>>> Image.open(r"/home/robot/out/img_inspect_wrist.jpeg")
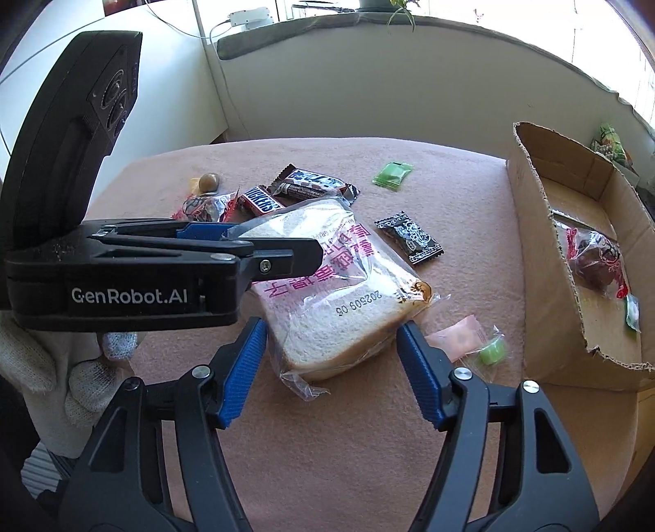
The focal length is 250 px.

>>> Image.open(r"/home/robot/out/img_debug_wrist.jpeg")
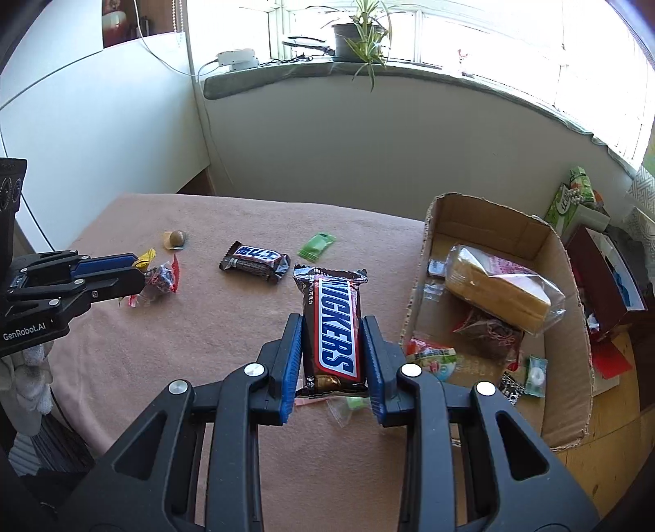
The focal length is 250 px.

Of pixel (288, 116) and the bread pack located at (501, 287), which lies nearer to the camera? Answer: the bread pack located at (501, 287)
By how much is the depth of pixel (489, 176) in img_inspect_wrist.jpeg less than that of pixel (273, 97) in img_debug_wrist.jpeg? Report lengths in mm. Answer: 369 millimeters
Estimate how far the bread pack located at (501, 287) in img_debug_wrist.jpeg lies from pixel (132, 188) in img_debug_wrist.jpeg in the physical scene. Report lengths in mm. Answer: 789 millimeters
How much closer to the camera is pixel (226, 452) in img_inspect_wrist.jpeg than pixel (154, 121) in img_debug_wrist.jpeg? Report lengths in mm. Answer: 414 millimeters
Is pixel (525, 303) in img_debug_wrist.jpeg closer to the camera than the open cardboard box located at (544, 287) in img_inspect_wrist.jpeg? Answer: no
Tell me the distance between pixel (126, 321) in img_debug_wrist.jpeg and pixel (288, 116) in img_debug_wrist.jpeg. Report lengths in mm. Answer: 633 millimeters
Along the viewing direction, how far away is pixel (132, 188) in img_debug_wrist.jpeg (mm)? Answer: 515 millimeters
